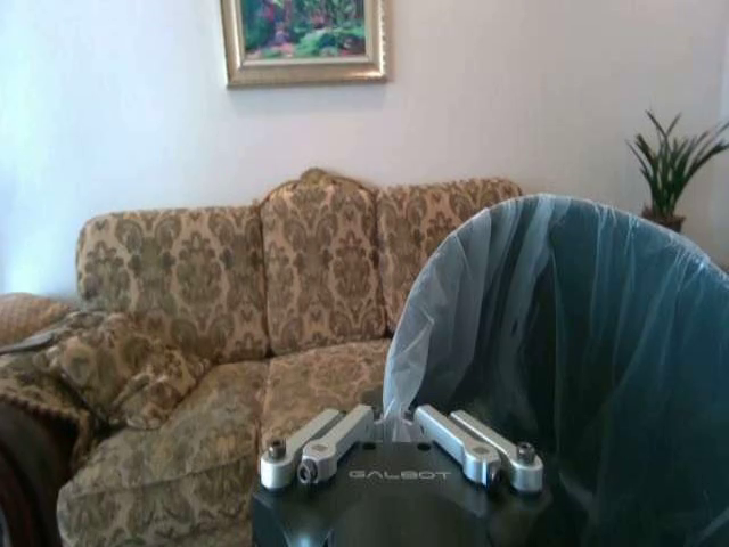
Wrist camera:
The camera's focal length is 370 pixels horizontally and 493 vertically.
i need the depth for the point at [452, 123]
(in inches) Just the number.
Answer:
80.1
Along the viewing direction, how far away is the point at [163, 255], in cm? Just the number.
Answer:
154.9
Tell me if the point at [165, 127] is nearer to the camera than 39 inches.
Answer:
No
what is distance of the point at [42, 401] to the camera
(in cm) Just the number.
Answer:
104.1
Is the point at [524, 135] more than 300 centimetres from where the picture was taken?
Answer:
No
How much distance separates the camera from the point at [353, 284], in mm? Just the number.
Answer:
1701
